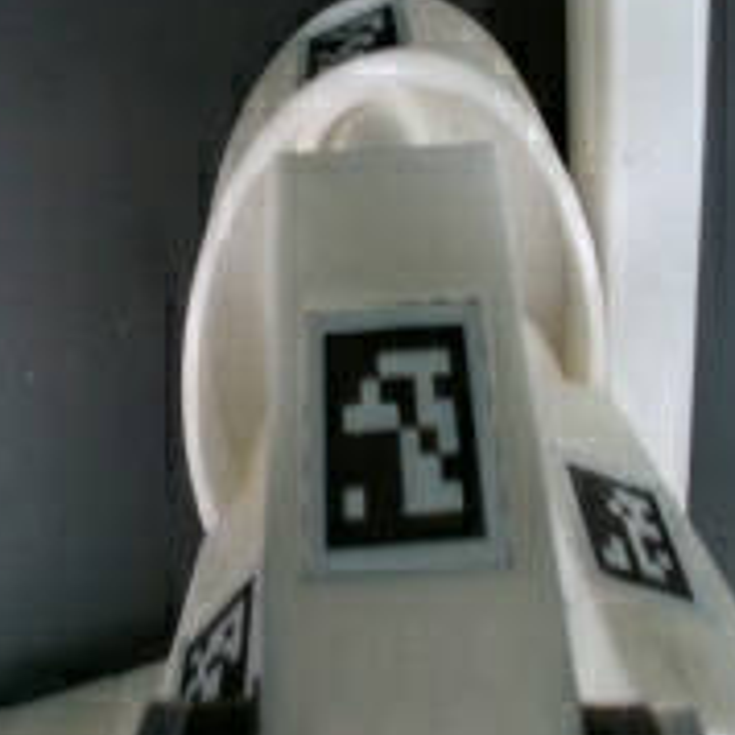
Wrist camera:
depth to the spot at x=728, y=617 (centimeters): 12
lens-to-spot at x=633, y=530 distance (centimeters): 13
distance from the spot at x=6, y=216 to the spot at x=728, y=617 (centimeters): 18
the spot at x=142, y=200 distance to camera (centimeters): 17
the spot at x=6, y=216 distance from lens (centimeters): 17
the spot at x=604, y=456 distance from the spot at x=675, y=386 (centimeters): 3
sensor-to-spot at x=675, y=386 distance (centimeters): 16
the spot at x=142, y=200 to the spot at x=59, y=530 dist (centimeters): 7
